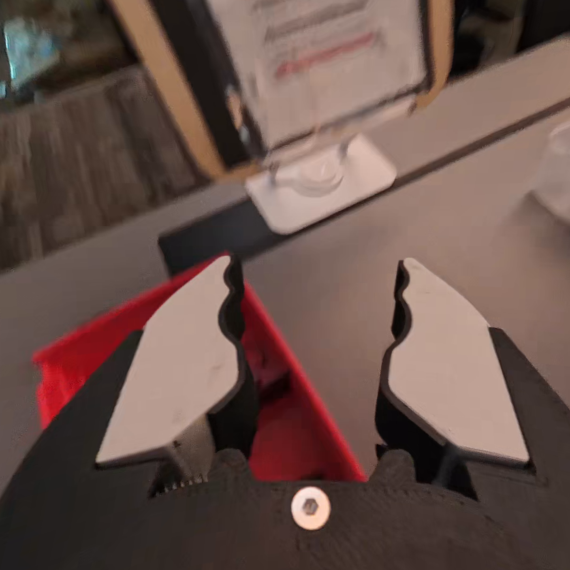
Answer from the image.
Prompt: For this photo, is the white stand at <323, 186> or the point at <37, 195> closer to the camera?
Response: The white stand at <323, 186>

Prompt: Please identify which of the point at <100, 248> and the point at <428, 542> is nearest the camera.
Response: The point at <428, 542>

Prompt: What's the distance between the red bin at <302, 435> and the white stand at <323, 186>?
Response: 365 millimeters

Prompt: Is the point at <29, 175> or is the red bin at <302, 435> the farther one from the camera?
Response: The point at <29, 175>

